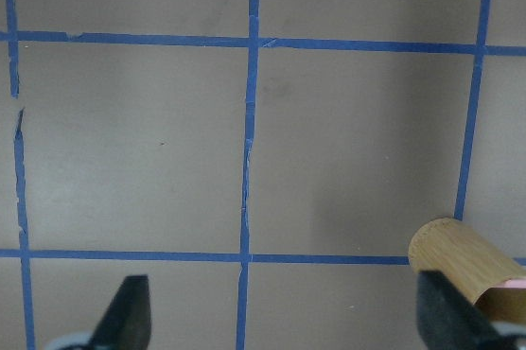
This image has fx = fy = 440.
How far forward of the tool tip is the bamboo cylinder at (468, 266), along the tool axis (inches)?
about 9.2 inches
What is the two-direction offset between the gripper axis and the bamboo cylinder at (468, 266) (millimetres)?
189 millimetres right / 100 millimetres down
